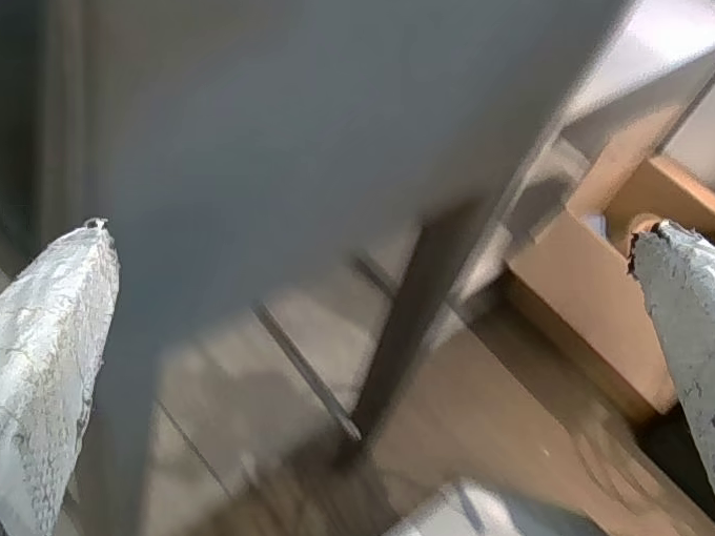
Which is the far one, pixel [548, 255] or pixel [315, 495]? pixel [548, 255]
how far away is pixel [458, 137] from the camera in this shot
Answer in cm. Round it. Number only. 37
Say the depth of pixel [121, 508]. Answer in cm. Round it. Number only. 40
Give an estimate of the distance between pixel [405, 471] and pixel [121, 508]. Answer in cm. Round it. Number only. 60
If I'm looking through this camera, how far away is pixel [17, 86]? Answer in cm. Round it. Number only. 38
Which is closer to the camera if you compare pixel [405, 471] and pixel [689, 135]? pixel [405, 471]
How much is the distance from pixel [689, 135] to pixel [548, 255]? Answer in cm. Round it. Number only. 39
